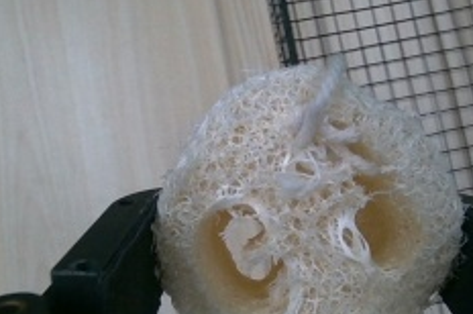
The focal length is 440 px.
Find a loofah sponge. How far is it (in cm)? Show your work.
Position in the image: (310, 213)
Endpoints: (185, 147), (424, 303)
Apparent size = sqrt((424 - 185)^2 + (303 - 147)^2) = 285 px
Physical size ≈ 5.4 cm
Depth = focal length * physical size / apparent size = 440 * 5.4 / 285 = 8.3 cm
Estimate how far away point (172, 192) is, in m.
0.082
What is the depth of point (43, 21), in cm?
29.2
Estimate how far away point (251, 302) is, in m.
0.081
